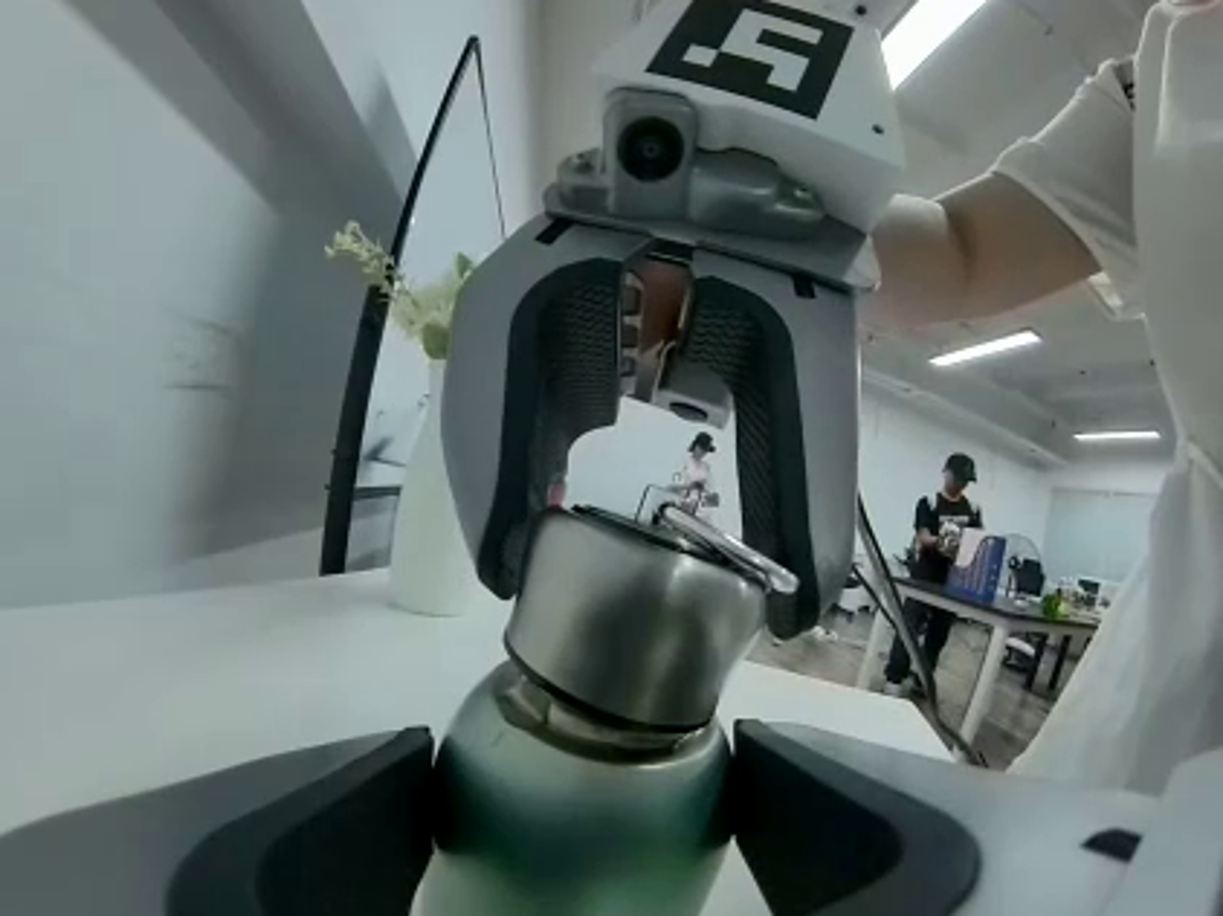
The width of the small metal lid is 42 mm.
